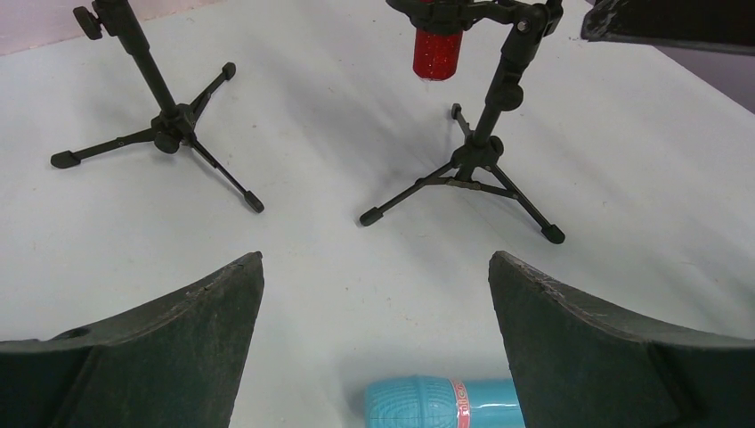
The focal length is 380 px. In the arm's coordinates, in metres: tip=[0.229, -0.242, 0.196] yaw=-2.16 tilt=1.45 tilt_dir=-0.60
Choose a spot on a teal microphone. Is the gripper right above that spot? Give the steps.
Teal microphone: at (418, 401)
Where the gripper would land: (359, 366)
Offset right in the image: about 0.039 m
Offset up in the image: about -0.031 m
Image right, in the arm's axes = (cos(yaw), sin(yaw)) = (cos(-2.16), sin(-2.16)) = (-0.556, -0.831)
Image up, in the arm's axes = (-sin(yaw), cos(yaw)) = (0.831, -0.556)
Move = offset right * image right + offset up * image up = 0.039 * (-0.556, -0.831) + (-0.031) * (0.831, -0.556) = (-0.047, -0.015) m
Goal = tip + move = (0.229, -0.242) + (-0.047, -0.015) = (0.182, -0.257) m
Distance to move = sqrt((-0.047)^2 + (-0.015)^2) = 0.049 m
Lined up (within 0.02 m)? 0.049 >= 0.02, so no
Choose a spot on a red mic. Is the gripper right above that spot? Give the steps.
Red mic: at (436, 46)
Where the gripper would land: (359, 366)
Offset right in the image: about 0.051 m
Offset up in the image: about 0.215 m
Image right, in the arm's axes = (cos(yaw), sin(yaw)) = (cos(-2.16), sin(-2.16)) = (-0.556, -0.831)
Image up, in the arm's axes = (-sin(yaw), cos(yaw)) = (0.831, -0.556)
Move = offset right * image right + offset up * image up = 0.051 * (-0.556, -0.831) + 0.215 * (0.831, -0.556) = (0.150, -0.162) m
Goal = tip + move = (0.229, -0.242) + (0.150, -0.162) = (0.379, -0.404) m
Distance to move = sqrt(0.150^2 + (-0.162)^2) = 0.221 m
Lined up (within 0.02 m)? 0.221 >= 0.02, so no
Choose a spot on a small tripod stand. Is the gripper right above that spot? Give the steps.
Small tripod stand: at (171, 129)
Where the gripper would land: (359, 366)
Offset right in the image: about -0.191 m
Offset up in the image: about 0.209 m
Image right, in the arm's axes = (cos(yaw), sin(yaw)) = (cos(-2.16), sin(-2.16)) = (-0.556, -0.831)
Image up, in the arm's axes = (-sin(yaw), cos(yaw)) = (0.831, -0.556)
Move = offset right * image right + offset up * image up = -0.191 * (-0.556, -0.831) + 0.209 * (0.831, -0.556) = (0.280, 0.043) m
Goal = tip + move = (0.229, -0.242) + (0.280, 0.043) = (0.509, -0.199) m
Distance to move = sqrt(0.280^2 + 0.043^2) = 0.283 m
Lined up (within 0.02 m)? 0.283 >= 0.02, so no
